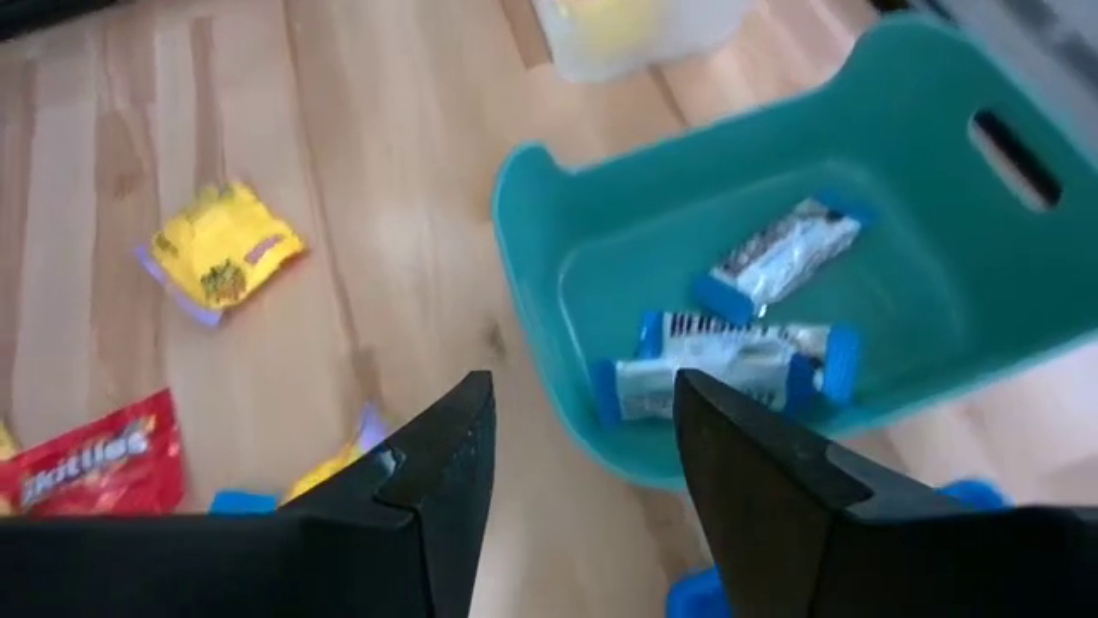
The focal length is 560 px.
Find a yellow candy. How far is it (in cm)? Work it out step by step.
Location: (223, 246)
Endpoints: (175, 287), (266, 209)
Apparent size = √((266 - 175)² + (287 - 209)²) = 120 px
Actual size ≈ 6.3 cm
Distance from the camera = focal length × actual size / apparent size = 560 × 6.3 / 120 = 29.4 cm
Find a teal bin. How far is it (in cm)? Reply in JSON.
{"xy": [963, 289], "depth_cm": 24.5}
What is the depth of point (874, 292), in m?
0.259
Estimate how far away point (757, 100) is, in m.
0.316
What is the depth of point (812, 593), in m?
0.064
